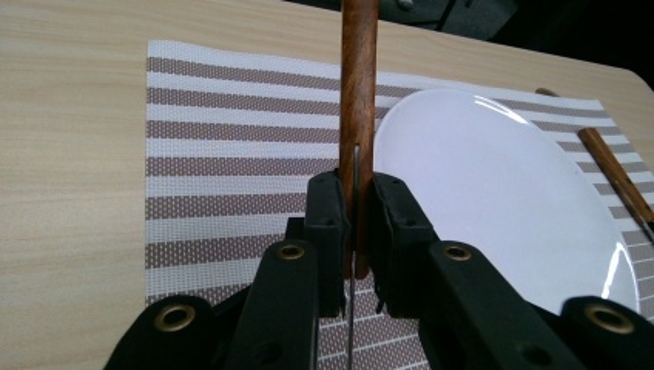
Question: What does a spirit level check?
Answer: A spirit level checks whether a surface is level or upright.

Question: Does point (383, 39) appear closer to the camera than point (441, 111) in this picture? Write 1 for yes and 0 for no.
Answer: 0

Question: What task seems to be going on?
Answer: A robot gripper seems to be setting a place at a table with wooden-handled cutlery.

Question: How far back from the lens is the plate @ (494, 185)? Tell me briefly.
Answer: 0.24 m from the camera.

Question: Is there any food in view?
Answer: No, there is no food in view.

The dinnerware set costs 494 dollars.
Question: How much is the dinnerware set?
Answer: 494 dollars

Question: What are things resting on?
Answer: a striped placemat on a wooden table

